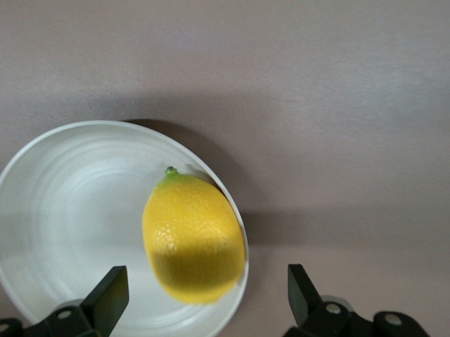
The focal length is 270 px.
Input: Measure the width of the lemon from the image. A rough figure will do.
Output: Roughly 61 mm
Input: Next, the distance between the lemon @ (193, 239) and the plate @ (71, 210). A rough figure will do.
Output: Roughly 124 mm
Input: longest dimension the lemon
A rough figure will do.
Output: Roughly 93 mm
